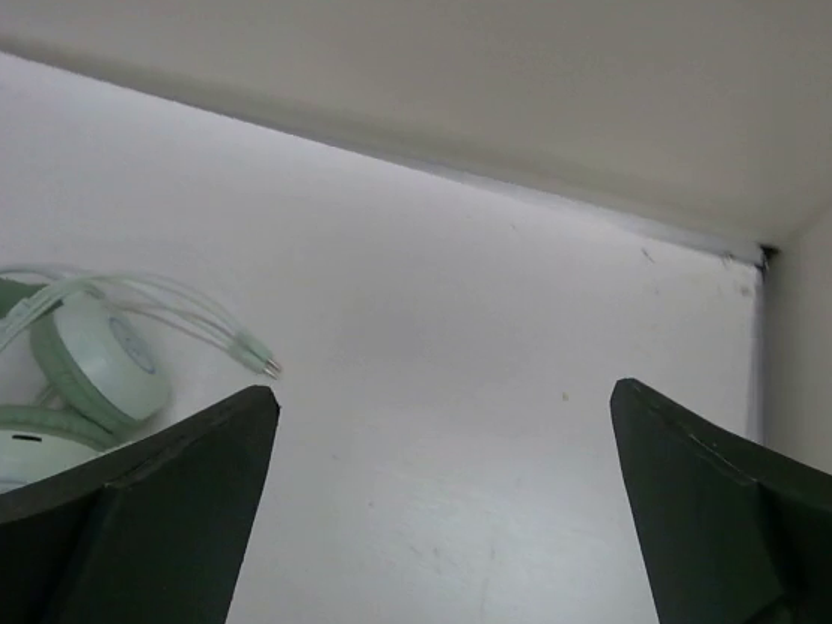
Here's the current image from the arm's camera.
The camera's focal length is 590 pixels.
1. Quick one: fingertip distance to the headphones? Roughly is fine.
35 cm
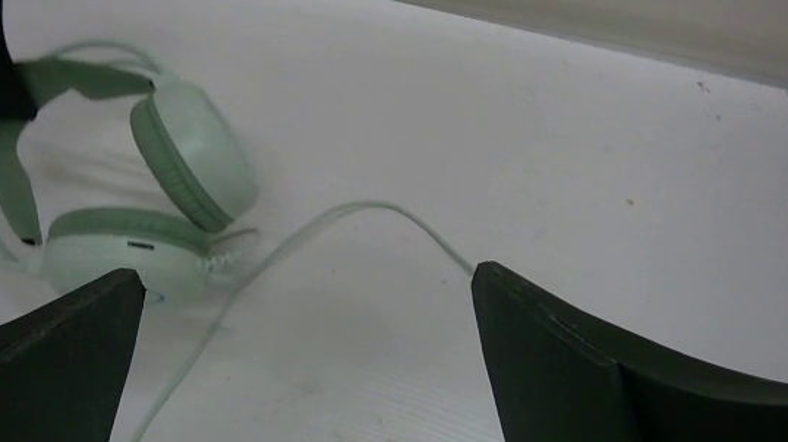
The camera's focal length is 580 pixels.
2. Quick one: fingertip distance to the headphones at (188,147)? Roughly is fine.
22 cm
